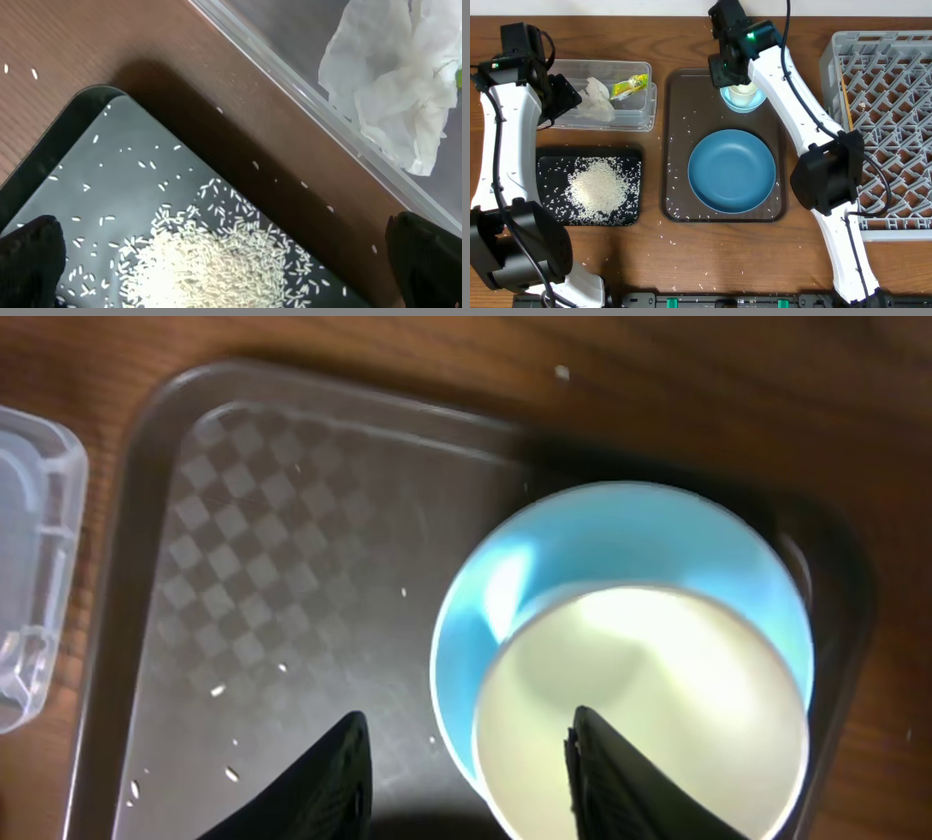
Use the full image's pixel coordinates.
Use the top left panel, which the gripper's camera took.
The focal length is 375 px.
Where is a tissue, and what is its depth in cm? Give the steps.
Location: (404, 55)
Edges: (341, 21), (458, 69)
Span in pixels = √((458 − 341)² + (69 − 21)²) = 126 px
Physical span ≈ 7.4 cm
Depth = focal length × physical span / span in pixels = 375 × 7.4 / 126 = 22.0 cm
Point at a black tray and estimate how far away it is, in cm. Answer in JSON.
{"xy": [70, 180], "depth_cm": 27.2}
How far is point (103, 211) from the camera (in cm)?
27.3
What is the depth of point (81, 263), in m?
0.278
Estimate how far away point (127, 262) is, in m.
0.276
